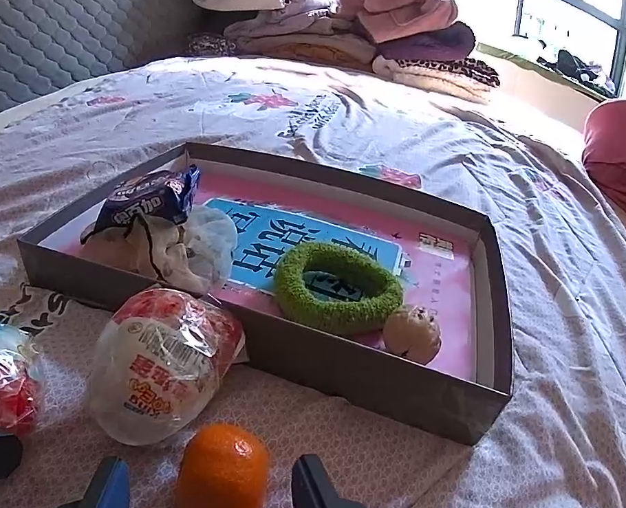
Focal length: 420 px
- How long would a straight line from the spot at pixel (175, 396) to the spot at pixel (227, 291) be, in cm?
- 11.1 centimeters
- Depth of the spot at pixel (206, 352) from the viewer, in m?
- 0.157 meters
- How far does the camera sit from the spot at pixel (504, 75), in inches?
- 95.9 inches
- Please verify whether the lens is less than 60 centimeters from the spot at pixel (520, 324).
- yes
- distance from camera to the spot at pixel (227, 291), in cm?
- 25.2 centimeters
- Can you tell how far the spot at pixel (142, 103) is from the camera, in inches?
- 24.6 inches
